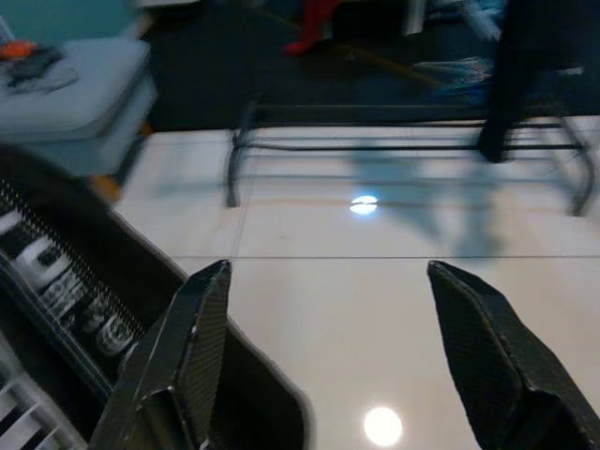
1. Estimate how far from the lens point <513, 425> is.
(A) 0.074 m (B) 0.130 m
(A)
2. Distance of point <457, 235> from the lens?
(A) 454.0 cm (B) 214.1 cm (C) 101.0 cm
(C)
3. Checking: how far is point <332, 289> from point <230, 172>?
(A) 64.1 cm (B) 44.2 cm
(B)
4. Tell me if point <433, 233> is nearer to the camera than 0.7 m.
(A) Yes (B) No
(B)
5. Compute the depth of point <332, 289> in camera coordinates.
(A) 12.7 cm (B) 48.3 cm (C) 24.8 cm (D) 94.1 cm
(D)
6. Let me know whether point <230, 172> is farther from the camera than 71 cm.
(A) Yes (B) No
(A)
